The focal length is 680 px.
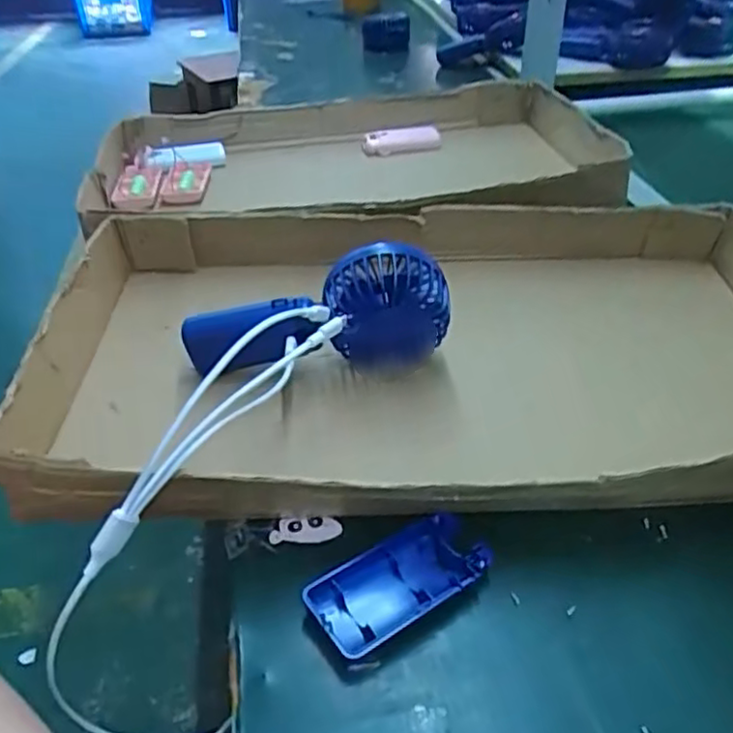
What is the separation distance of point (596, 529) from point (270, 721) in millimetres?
199

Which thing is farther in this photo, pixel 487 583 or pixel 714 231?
pixel 714 231

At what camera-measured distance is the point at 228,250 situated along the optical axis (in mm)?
582

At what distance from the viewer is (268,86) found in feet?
3.461

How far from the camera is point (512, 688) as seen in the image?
12.40 inches

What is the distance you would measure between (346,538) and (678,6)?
1018 mm

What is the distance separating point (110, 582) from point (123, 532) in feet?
3.177

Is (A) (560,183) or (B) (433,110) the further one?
(B) (433,110)

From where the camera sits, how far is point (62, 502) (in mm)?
373

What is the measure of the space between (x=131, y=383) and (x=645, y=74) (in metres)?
0.853

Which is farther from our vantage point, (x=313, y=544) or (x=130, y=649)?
(x=130, y=649)

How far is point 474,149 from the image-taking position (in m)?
0.838

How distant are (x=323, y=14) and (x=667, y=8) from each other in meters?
0.758

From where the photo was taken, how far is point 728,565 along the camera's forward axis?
1.192 feet

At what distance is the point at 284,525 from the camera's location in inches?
15.27

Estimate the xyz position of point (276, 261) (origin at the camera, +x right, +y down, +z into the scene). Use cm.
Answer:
(-8.0, -9.3, 59.9)

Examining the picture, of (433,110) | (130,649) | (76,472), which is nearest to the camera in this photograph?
(76,472)

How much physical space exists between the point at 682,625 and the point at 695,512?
0.077 meters

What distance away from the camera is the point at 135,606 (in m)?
1.162

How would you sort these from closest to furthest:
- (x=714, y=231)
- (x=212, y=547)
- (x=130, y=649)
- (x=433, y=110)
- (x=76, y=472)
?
1. (x=76, y=472)
2. (x=714, y=231)
3. (x=433, y=110)
4. (x=130, y=649)
5. (x=212, y=547)

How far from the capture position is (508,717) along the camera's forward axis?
1.002 feet

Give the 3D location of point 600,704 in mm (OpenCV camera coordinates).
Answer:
(105, 152, 306)

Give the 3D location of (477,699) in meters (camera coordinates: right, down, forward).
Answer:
(0.051, 0.153, 0.312)
